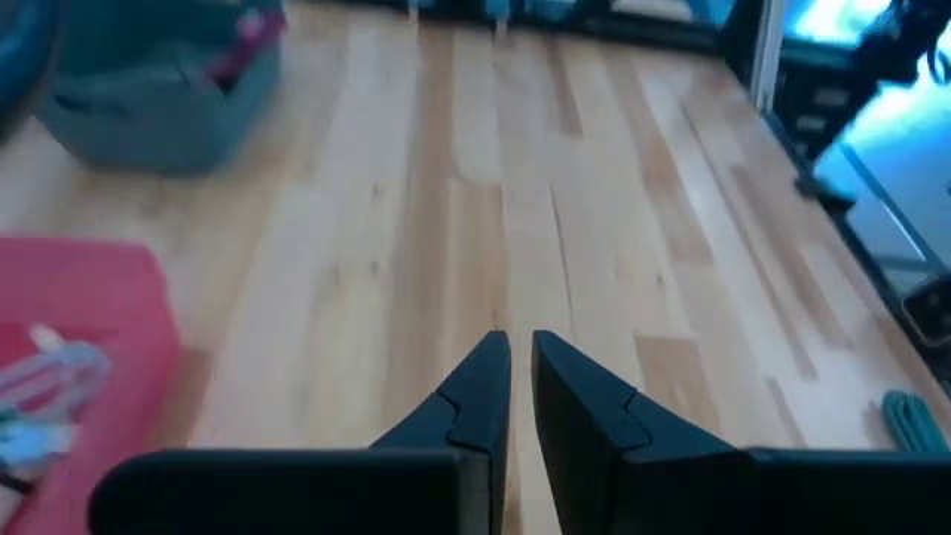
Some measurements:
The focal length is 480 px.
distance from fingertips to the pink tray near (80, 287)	264 mm
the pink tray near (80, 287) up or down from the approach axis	down
